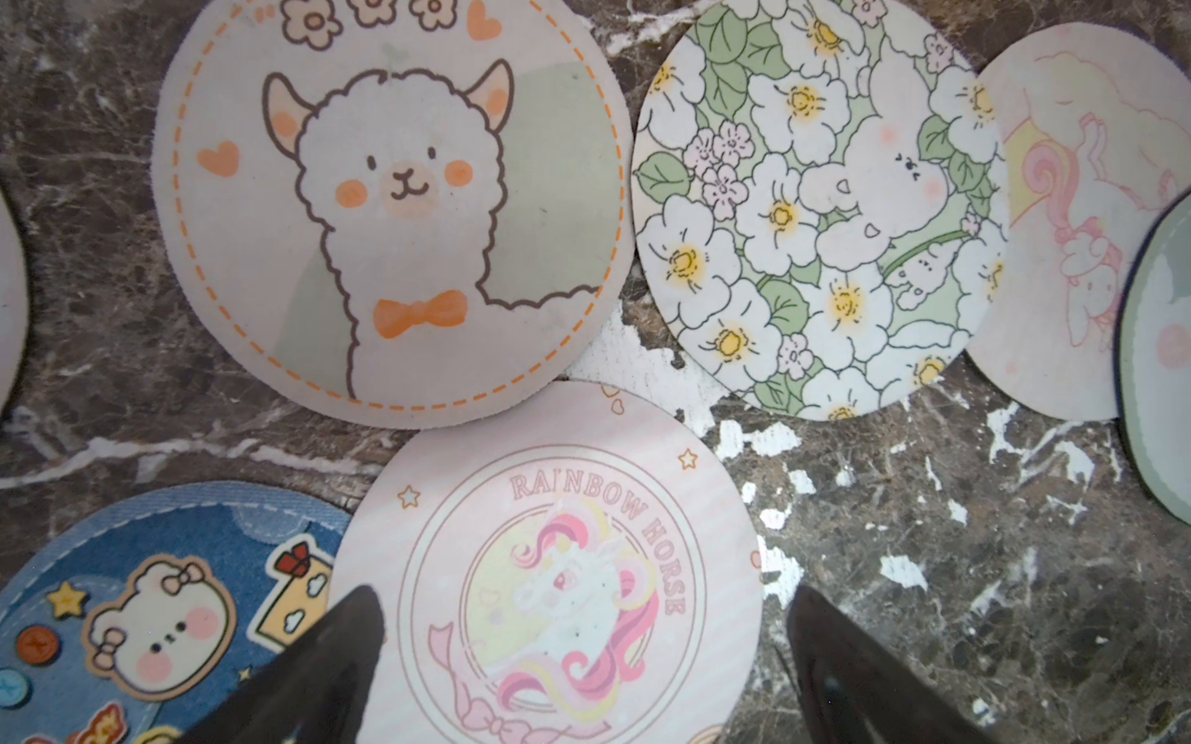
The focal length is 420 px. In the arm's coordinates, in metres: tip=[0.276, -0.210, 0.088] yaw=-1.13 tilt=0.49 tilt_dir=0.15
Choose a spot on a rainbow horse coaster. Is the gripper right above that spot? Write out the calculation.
Rainbow horse coaster: pixel (566, 581)
Going straight down, the gripper lands at: (558, 501)
Gap right in the picture ≈ 0.003 m
Gap up in the picture ≈ -0.032 m
Picture right, in the arm's axes = (cos(yaw), sin(yaw)) = (cos(-1.13), sin(-1.13)) = (0.427, -0.904)
Picture up, in the arm's axes = (-sin(yaw), cos(yaw)) = (0.904, 0.427)
Move = gap right * picture right + gap up * picture up = 0.003 * (0.427, -0.904) + (-0.032) * (0.904, 0.427) = (-0.028, -0.016) m
Goal = tip + move = (0.276, -0.210) + (-0.028, -0.016) = (0.248, -0.226) m
Length of the move = sqrt((-0.028)^2 + (-0.016)^2) = 0.032 m
Lined up (within 0.02 m)? 0.032 >= 0.02, so no
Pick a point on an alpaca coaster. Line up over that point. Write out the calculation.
Alpaca coaster: pixel (392, 212)
Going straight down, the gripper lands at: (558, 501)
Gap right in the picture ≈ -0.063 m
Gap up in the picture ≈ 0.107 m
Picture right, in the arm's axes = (cos(yaw), sin(yaw)) = (cos(-1.13), sin(-1.13)) = (0.427, -0.904)
Picture up, in the arm's axes = (-sin(yaw), cos(yaw)) = (0.904, 0.427)
Move = gap right * picture right + gap up * picture up = -0.063 * (0.427, -0.904) + 0.107 * (0.904, 0.427) = (0.070, 0.103) m
Goal = tip + move = (0.276, -0.210) + (0.070, 0.103) = (0.346, -0.107) m
Length of the move = sqrt(0.070^2 + 0.103^2) = 0.125 m
Lined up before the move (within 0.02 m)? 0.125 >= 0.02, so no
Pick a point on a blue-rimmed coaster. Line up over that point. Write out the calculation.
Blue-rimmed coaster: pixel (128, 612)
Going straight down, the gripper lands at: (558, 501)
Gap right in the picture ≈ -0.159 m
Gap up in the picture ≈ -0.031 m
Picture right, in the arm's axes = (cos(yaw), sin(yaw)) = (cos(-1.13), sin(-1.13)) = (0.427, -0.904)
Picture up, in the arm's axes = (-sin(yaw), cos(yaw)) = (0.904, 0.427)
Move = gap right * picture right + gap up * picture up = -0.159 * (0.427, -0.904) + (-0.031) * (0.904, 0.427) = (-0.096, 0.130) m
Goal = tip + move = (0.276, -0.210) + (-0.096, 0.130) = (0.180, -0.080) m
Length of the move = sqrt((-0.096)^2 + 0.130^2) = 0.162 m
Lined up before the move (within 0.02 m)? 0.162 >= 0.02, so no
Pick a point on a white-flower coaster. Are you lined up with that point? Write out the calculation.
White-flower coaster: pixel (820, 212)
Going straight down, the gripper lands at: (558, 501)
Gap right in the picture ≈ 0.116 m
Gap up in the picture ≈ 0.115 m
Picture right, in the arm's axes = (cos(yaw), sin(yaw)) = (cos(-1.13), sin(-1.13)) = (0.427, -0.904)
Picture up, in the arm's axes = (-sin(yaw), cos(yaw)) = (0.904, 0.427)
Move = gap right * picture right + gap up * picture up = 0.116 * (0.427, -0.904) + 0.115 * (0.904, 0.427) = (0.153, -0.056) m
Goal = tip + move = (0.276, -0.210) + (0.153, -0.056) = (0.429, -0.266) m
Length of the move = sqrt(0.153^2 + (-0.056)^2) = 0.163 m
Lined up (within 0.02 m)? 0.163 >= 0.02, so no
